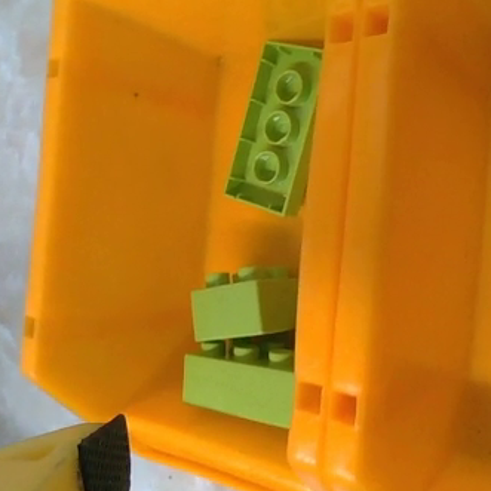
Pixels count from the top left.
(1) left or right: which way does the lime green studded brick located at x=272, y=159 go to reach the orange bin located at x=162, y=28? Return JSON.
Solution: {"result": "left"}
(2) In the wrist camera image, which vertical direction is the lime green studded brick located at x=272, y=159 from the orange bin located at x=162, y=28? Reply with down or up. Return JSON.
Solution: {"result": "down"}
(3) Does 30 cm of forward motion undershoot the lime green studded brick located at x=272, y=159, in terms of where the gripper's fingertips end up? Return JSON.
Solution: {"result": false}
